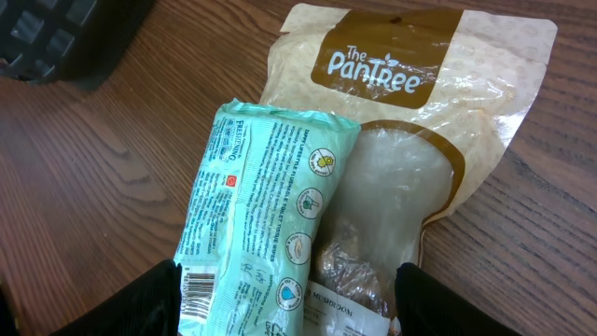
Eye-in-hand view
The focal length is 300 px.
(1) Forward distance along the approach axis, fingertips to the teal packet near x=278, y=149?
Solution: Something like 5.8cm.
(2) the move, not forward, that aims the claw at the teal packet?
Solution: Adjust 0.8cm to the left and 2.0cm up.
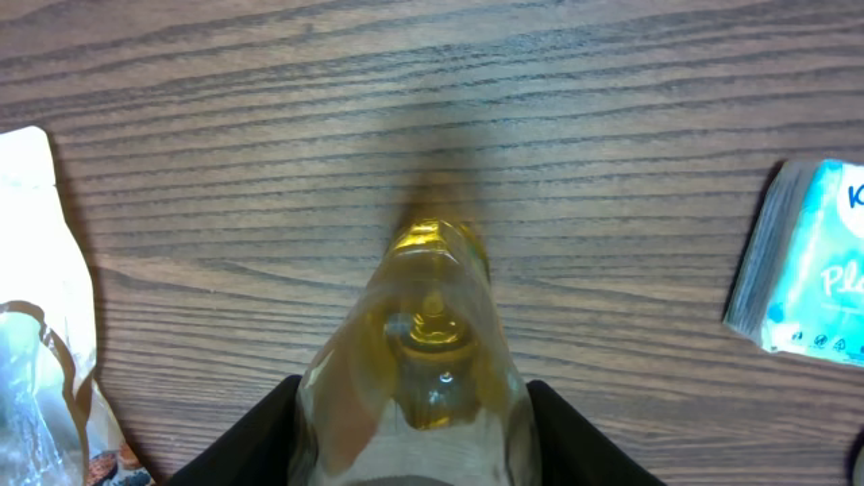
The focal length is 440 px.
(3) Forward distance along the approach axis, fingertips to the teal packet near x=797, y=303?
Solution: Something like 6.8cm.
